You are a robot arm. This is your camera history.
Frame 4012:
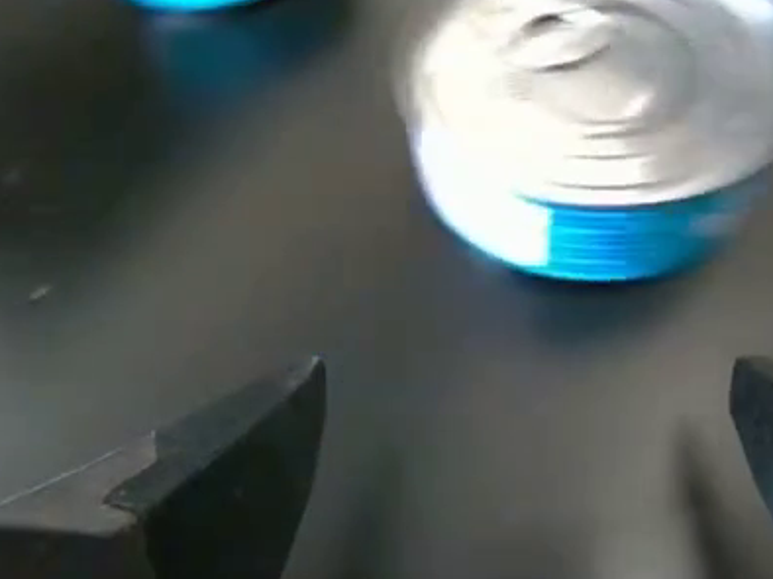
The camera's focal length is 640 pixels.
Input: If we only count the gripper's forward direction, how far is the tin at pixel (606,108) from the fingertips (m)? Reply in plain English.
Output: 0.035 meters.
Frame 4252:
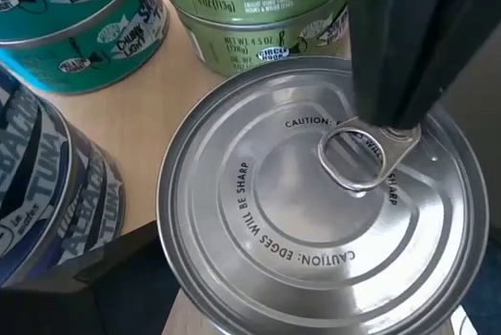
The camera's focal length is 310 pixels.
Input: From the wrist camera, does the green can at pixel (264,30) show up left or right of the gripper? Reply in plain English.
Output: My answer: left.
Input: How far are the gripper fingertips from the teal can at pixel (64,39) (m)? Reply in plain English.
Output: 0.124 meters away.
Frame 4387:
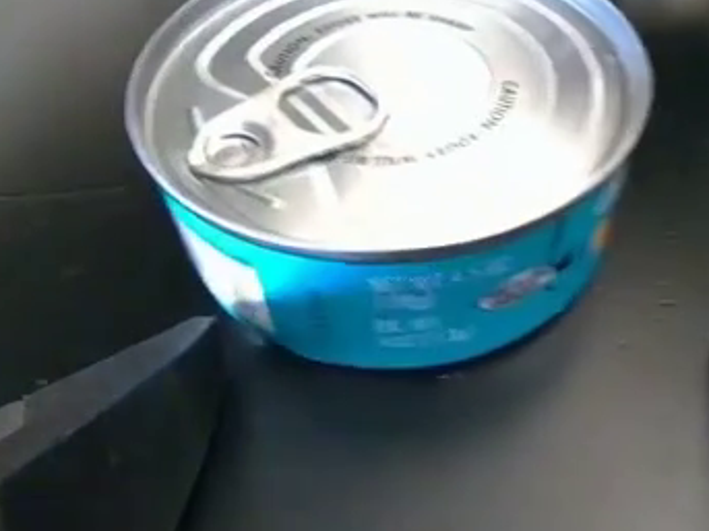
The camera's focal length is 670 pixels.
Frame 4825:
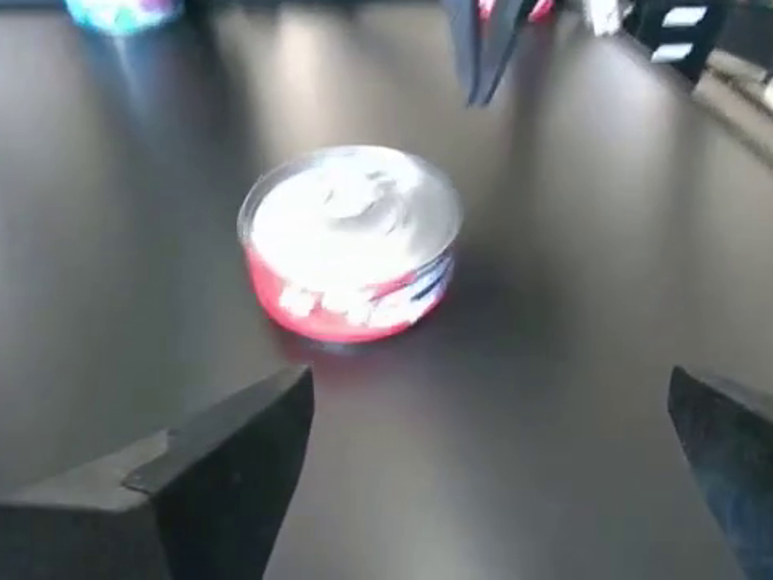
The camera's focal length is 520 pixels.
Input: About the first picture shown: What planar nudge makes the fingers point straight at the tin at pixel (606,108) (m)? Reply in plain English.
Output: Correction is 0.016 meters to the right and 0.042 meters up.
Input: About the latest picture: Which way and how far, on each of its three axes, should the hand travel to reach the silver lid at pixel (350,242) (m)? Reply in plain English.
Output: Estimate: 0.045 meters to the left, 0.010 meters up and 0.084 meters forward.
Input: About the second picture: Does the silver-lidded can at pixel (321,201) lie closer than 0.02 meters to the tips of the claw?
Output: no
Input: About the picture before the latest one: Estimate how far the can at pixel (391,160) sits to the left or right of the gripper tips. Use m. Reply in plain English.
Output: About 0.014 meters to the left.
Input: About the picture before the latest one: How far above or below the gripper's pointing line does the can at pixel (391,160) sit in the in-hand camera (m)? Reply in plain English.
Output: 0.031 meters up in the wrist view.
